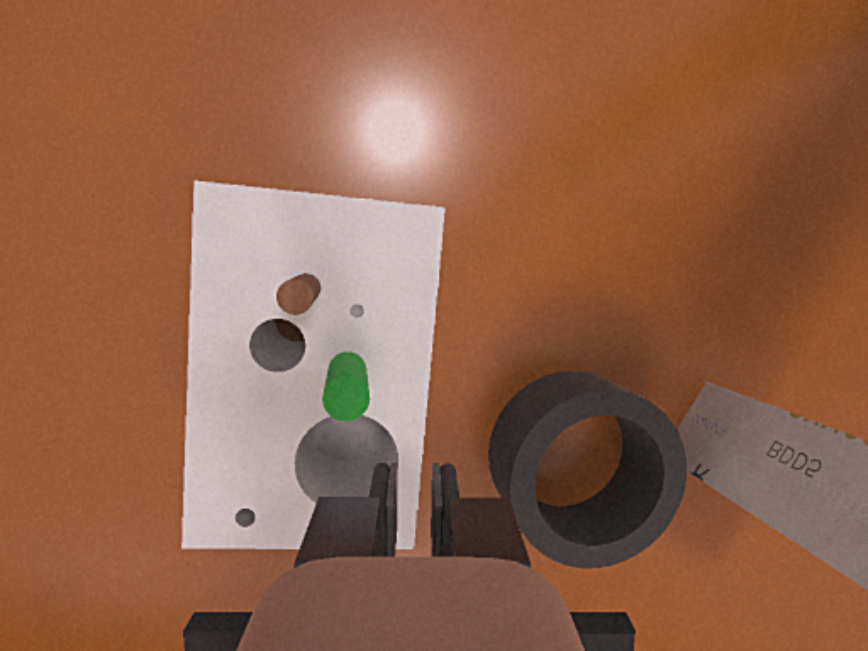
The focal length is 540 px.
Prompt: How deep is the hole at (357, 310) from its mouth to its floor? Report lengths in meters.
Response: 0.005

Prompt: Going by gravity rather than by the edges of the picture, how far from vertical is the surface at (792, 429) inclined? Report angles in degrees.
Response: 0

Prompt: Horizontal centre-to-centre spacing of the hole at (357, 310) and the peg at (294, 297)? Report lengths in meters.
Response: 0.024

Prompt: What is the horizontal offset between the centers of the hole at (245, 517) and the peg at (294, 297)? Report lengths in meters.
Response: 0.106

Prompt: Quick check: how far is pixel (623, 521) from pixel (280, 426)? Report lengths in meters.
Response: 0.209

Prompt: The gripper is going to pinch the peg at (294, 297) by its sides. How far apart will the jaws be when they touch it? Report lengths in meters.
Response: 0.012

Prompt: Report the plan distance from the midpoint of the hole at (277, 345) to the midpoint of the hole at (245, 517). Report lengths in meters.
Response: 0.079

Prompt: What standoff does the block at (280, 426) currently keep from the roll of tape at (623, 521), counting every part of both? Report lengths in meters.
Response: 0.054

